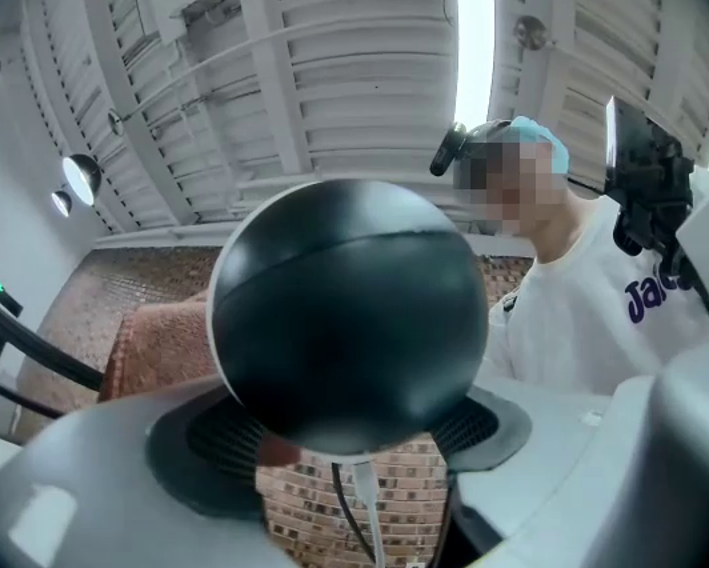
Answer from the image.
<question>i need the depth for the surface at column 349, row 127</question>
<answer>1.389 meters.</answer>
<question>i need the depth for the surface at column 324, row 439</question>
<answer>0.059 meters.</answer>
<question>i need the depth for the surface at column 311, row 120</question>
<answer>1.355 meters.</answer>
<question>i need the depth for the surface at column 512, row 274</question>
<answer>1.380 meters.</answer>
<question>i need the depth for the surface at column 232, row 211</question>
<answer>1.706 meters.</answer>
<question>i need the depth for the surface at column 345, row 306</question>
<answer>0.054 meters.</answer>
